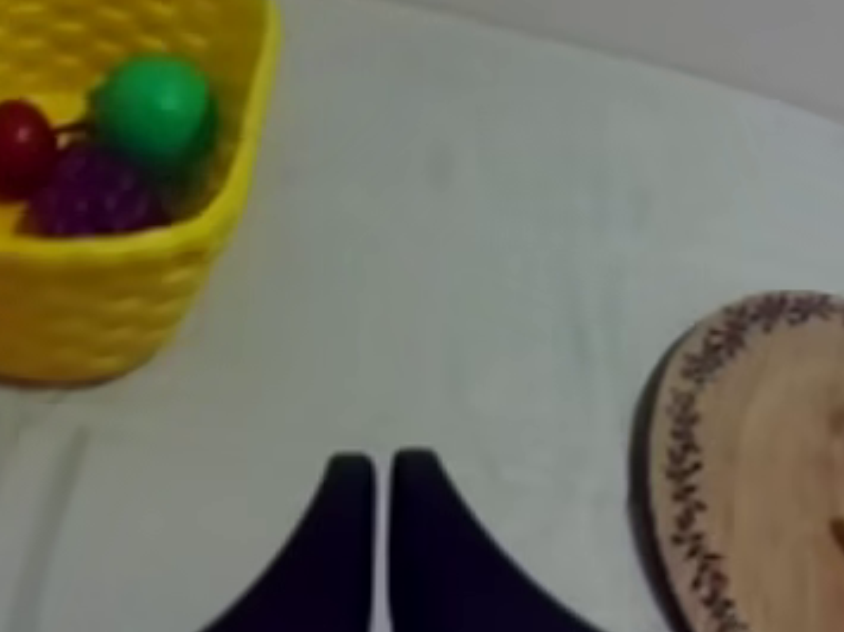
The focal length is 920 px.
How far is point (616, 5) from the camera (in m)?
0.65
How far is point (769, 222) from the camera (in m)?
0.57
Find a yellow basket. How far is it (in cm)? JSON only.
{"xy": [36, 5], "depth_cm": 46.8}
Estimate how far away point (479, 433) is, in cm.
42.8
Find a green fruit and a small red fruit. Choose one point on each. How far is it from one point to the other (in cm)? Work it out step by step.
Green fruit: pixel (153, 110), depth ≈ 44.1 cm
Small red fruit: pixel (15, 134), depth ≈ 43.1 cm
Offset in the image plane ≈ 7.0 cm
Depth offset = 44.1 - 43.1 = 1.0 cm
Straight-line distance = √(offset in the image plane² + depth offset²) = √(7.0² + 1.0²) = 7.1 cm
